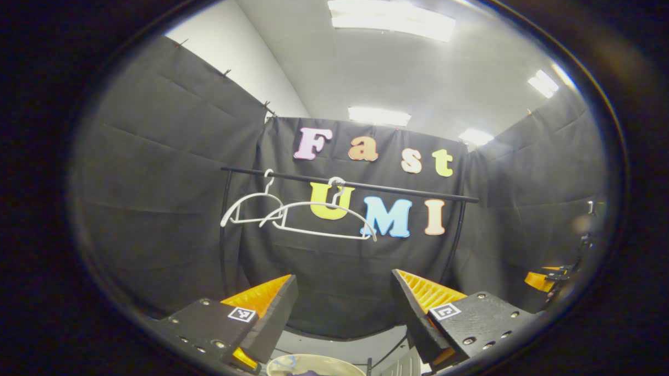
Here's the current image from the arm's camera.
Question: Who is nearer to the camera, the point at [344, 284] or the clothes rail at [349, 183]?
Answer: The clothes rail at [349, 183], by the look of it.

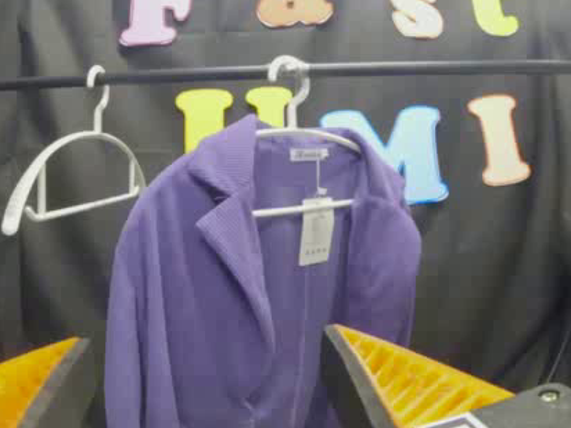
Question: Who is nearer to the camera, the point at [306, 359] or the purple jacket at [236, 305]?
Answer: The purple jacket at [236, 305], by the look of it.

